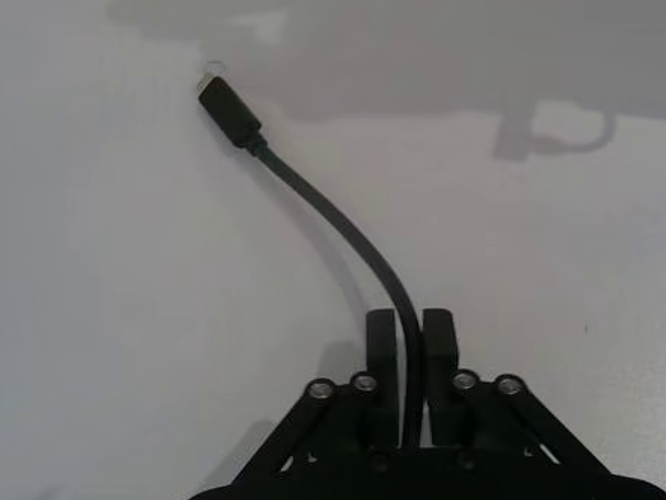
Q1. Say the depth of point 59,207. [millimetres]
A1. It's 240 millimetres away.

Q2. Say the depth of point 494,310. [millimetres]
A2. It's 204 millimetres away.

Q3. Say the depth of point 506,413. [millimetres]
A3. It's 143 millimetres away.

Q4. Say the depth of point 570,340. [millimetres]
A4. It's 197 millimetres away.

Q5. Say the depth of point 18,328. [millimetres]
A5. It's 219 millimetres away.

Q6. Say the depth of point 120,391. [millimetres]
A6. It's 204 millimetres away.

